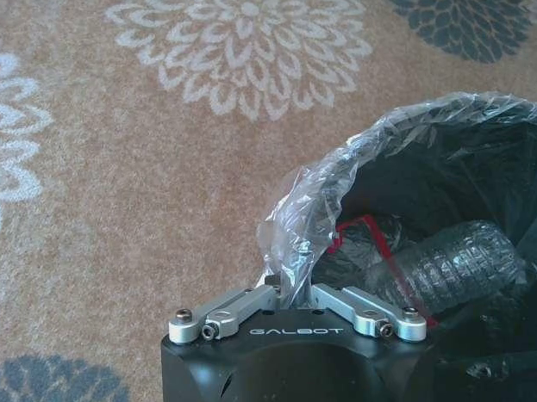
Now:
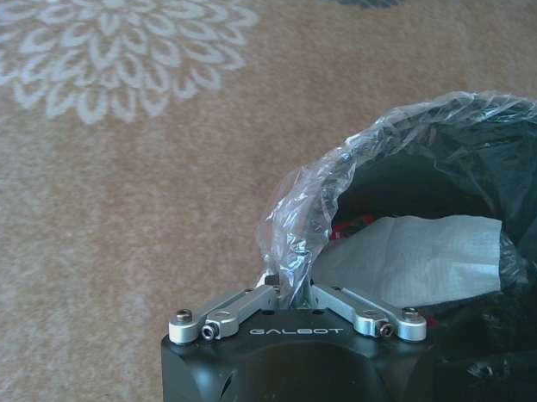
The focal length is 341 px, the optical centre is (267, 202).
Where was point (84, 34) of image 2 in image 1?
[222, 34]
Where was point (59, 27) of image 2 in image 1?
[201, 23]
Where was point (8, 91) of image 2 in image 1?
[153, 71]
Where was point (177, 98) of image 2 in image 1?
[296, 108]
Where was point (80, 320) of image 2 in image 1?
[191, 290]
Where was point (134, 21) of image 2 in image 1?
[266, 31]
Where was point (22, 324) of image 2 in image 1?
[142, 282]
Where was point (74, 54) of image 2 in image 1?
[212, 50]
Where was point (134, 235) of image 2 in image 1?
[245, 223]
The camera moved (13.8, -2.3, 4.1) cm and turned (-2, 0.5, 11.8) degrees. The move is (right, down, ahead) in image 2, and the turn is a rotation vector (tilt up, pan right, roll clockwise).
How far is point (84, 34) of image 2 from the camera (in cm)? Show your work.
In image 1: (222, 34)
Lens distortion: small
With the camera's turn undone = (222, 34) rotated by (2, -0.5, -11.8) degrees = (183, 32)
Parallax in x = 183 - 84 = 99 px
Pixels from centre = 183 - 267 = -84 px
Depth = (focal length × move right - pixels from centre × move ahead) / parallax = (341 × 13.8 - (-84) × 4.1) / 99 = (4705.8 - (-344.4)) / 99 = 5050.2 / 99 = 51.0 cm
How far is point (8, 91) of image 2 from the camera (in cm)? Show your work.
In image 1: (153, 71)
Lens distortion: small
With the camera's turn undone = (153, 71) rotated by (2, -0.5, -11.8) degrees = (122, 84)
Parallax in x = 122 - 8 = 114 px
Pixels from centre = 122 - 267 = -145 px
Depth = (focal length × move right - pixels from centre × move ahead) / parallax = (341 × 13.8 - (-145) × 4.1) / 114 = (4705.8 - (-594.5)) / 114 = 5300.3 / 114 = 46.5 cm
